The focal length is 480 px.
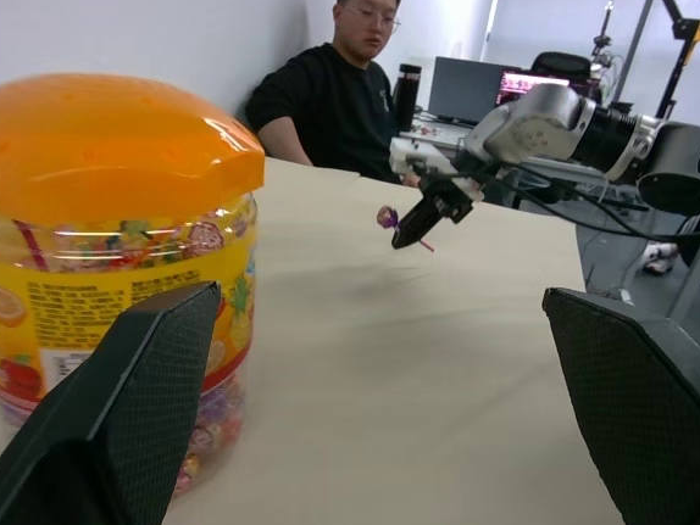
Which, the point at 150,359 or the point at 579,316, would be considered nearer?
the point at 150,359

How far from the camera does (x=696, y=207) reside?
42.2 cm

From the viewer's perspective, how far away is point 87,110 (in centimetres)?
17.8

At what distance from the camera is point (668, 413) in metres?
0.06

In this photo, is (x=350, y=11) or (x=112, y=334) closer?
(x=112, y=334)

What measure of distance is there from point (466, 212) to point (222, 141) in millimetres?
351

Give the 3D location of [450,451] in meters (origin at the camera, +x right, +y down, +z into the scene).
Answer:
(0.067, 0.126, 0.316)

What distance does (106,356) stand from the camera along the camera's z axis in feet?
0.22

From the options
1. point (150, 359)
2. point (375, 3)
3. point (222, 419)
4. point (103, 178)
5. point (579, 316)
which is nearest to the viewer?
point (150, 359)

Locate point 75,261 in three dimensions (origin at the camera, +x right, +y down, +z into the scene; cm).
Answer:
(-10.2, 0.0, 17.8)

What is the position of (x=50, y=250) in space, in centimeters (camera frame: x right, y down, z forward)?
(-11.0, -0.4, 17.5)

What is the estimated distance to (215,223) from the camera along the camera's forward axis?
209 millimetres

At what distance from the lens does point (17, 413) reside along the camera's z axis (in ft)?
0.69

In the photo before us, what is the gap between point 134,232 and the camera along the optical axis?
18.3 cm

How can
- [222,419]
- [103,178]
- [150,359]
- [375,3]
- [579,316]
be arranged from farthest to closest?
1. [375,3]
2. [222,419]
3. [103,178]
4. [579,316]
5. [150,359]

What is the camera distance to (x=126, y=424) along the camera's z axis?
6.1 centimetres

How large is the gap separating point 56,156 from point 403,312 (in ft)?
1.18

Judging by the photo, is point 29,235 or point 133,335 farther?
point 29,235

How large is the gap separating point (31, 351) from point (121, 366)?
16.5cm

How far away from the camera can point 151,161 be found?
17.8 cm

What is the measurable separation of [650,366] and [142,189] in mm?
168

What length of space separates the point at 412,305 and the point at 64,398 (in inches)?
17.52

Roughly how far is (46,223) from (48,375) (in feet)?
0.23
